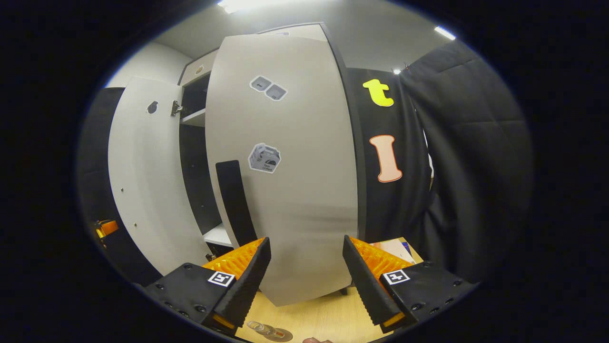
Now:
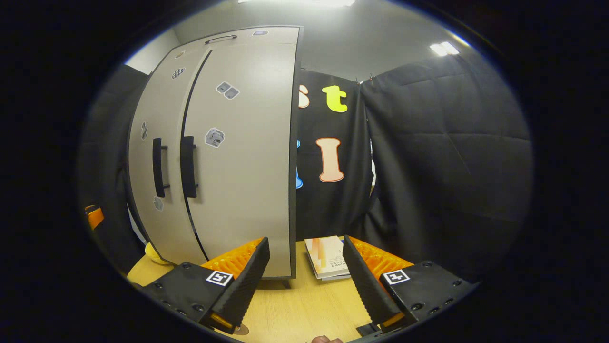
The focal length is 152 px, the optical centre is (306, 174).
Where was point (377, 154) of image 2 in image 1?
[432, 147]
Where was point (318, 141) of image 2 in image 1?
[371, 140]
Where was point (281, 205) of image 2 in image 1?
[349, 217]
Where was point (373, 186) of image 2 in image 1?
[431, 182]
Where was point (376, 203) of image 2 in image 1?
[436, 199]
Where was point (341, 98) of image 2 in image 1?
[385, 91]
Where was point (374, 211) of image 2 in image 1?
[433, 208]
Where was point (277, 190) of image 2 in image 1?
[345, 202]
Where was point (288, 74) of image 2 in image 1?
[333, 69]
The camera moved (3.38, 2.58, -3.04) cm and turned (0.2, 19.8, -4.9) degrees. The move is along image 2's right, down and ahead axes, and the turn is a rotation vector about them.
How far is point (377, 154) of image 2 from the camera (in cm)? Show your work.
Match in image 1: (432, 147)
Lens distortion: too large to triangulate
Depth by eye ≈ 93.7 cm
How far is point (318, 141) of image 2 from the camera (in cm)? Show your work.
Match in image 1: (371, 140)
Lens distortion: too large to triangulate
Depth by eye ≈ 91.4 cm
